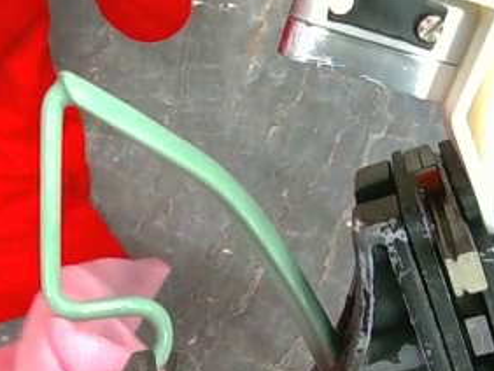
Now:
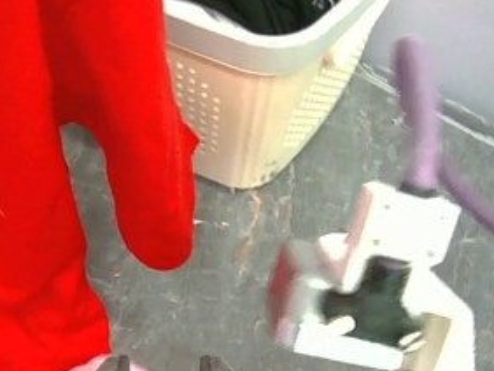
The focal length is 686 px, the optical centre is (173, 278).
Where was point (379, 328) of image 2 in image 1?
moved
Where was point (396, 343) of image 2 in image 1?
moved
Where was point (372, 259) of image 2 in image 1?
moved
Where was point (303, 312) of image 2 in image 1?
moved
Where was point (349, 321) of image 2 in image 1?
moved
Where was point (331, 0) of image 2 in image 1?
out of view
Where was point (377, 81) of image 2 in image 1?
out of view
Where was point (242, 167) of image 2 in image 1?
out of view
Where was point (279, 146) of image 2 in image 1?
out of view
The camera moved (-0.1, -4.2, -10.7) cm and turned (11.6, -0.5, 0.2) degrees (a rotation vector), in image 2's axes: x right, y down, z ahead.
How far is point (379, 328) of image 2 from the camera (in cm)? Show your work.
In image 1: it moved, so can't triangulate
Depth ≈ 18.1 cm
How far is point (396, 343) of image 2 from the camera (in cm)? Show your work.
In image 1: it moved, so can't triangulate
Depth ≈ 18.3 cm
